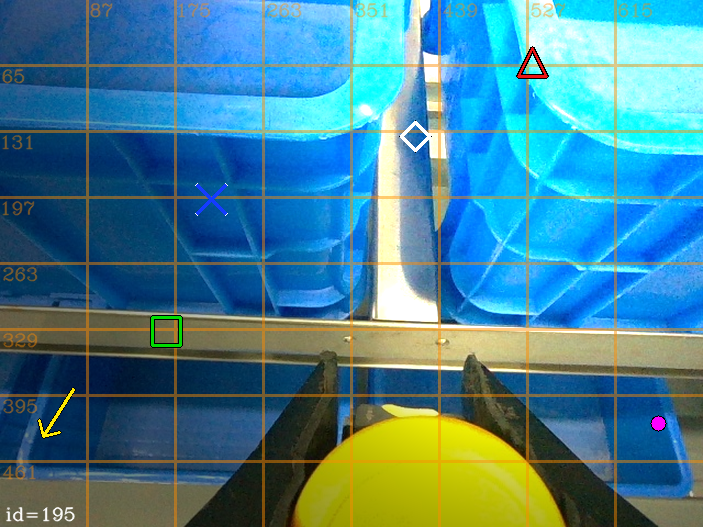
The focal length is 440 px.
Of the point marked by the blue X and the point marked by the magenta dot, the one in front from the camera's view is the point marked by the blue X.
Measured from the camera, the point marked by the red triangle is 0.13 meters away.
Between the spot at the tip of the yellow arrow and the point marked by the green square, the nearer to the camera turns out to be the point marked by the green square.
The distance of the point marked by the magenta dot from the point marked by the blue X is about 0.72 meters.
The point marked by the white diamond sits 0.32 meters from the camera.
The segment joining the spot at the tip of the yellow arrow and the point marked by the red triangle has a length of 0.72 meters.
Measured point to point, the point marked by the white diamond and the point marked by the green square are 0.21 meters apart.
